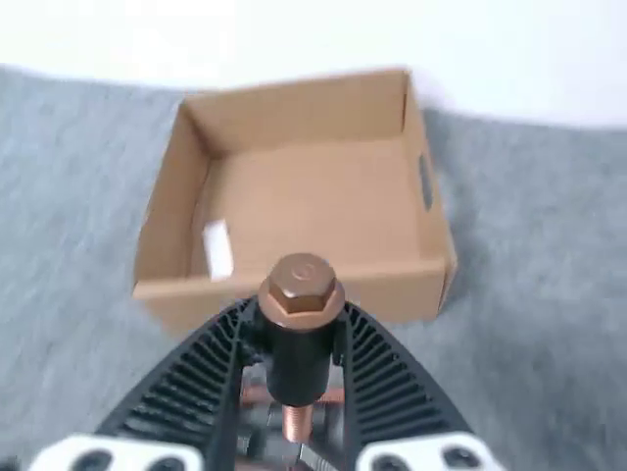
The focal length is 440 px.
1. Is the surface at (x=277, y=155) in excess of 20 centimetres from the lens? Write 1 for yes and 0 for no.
1
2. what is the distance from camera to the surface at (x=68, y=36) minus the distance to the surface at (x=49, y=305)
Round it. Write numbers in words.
Fifteen centimetres
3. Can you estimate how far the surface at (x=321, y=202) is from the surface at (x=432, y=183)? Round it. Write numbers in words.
Ten centimetres
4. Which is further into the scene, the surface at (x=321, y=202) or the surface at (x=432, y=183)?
The surface at (x=321, y=202)
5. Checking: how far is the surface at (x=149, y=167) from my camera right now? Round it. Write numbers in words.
Forty-three centimetres
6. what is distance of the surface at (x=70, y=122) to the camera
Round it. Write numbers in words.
Forty-nine centimetres
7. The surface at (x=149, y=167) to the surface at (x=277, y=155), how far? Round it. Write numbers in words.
Thirteen centimetres
